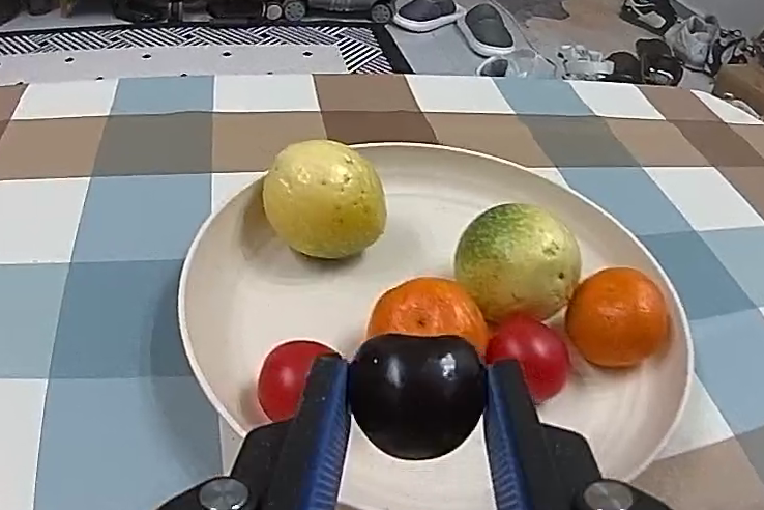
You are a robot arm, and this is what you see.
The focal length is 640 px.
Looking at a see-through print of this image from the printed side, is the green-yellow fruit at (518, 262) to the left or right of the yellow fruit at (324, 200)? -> Right
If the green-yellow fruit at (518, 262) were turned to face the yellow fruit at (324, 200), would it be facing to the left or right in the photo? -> Left
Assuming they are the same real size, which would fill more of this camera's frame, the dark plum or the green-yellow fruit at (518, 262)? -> The dark plum
